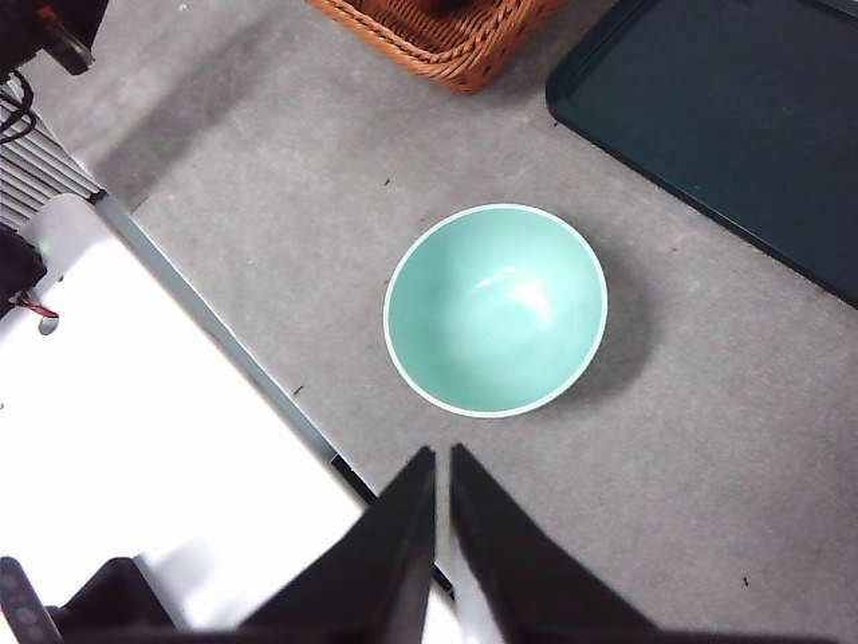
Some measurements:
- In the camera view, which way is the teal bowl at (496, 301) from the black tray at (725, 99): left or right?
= left
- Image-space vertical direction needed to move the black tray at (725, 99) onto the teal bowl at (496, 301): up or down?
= down
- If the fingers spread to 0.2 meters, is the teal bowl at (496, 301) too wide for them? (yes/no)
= no
